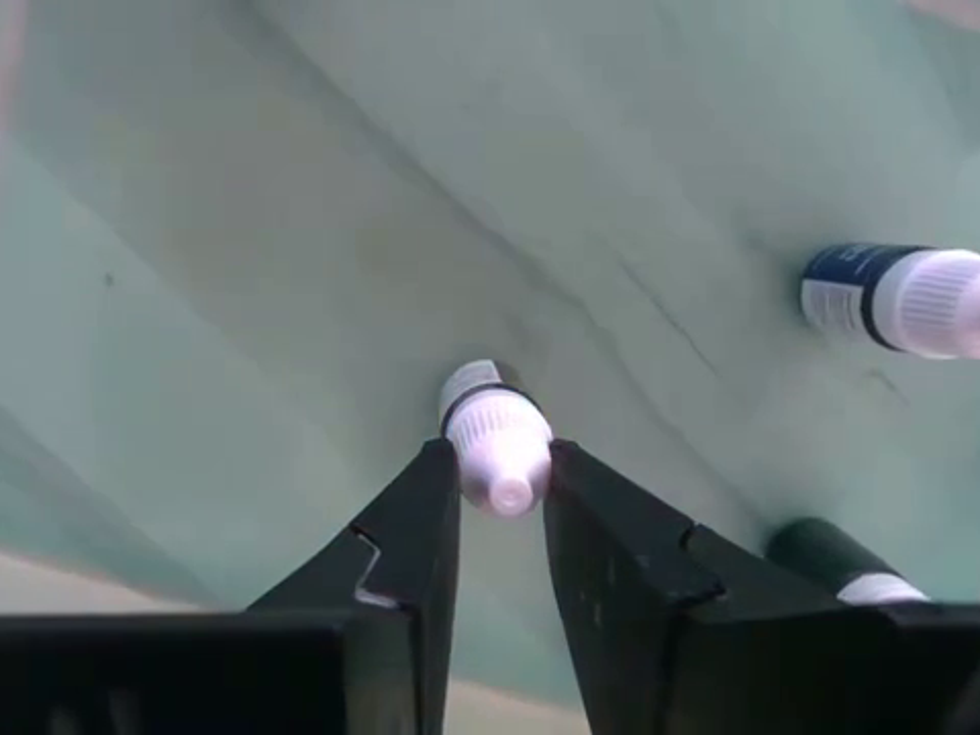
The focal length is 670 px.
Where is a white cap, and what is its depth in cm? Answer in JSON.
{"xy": [964, 307], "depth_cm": 10.1}
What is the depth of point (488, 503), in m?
0.10
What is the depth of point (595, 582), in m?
0.08
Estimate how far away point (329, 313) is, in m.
0.14
